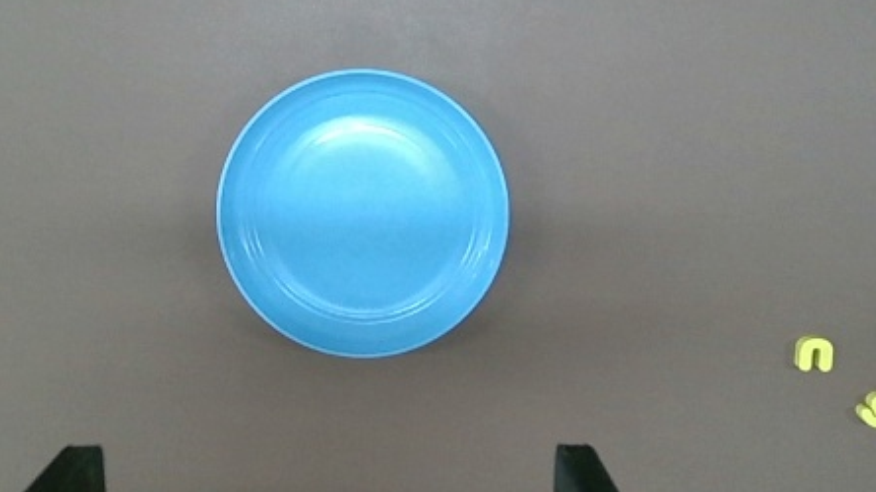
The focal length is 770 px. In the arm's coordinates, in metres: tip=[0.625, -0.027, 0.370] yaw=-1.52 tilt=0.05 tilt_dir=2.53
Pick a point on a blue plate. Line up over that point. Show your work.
Blue plate: pixel (361, 211)
Spot straight below the gripper: (381, 196)
Offset right in the picture ~ -0.015 m
Offset up in the picture ~ -0.010 m
Picture right, in the arm's axes = (cos(yaw), sin(yaw)) = (cos(-1.52), sin(-1.52)) = (0.051, -0.999)
Picture up, in the arm's axes = (-sin(yaw), cos(yaw)) = (0.999, 0.051)
Move = offset right * picture right + offset up * picture up = -0.015 * (0.051, -0.999) + (-0.010) * (0.999, 0.051) = (-0.011, 0.014) m
New position = tip + move = (0.625, -0.027) + (-0.011, 0.014) = (0.614, -0.013) m
Length of the move = sqrt((-0.011)**2 + 0.014**2) = 0.018 m
Already lined up (within 0.02 m)? 0.018 < 0.02, so yes
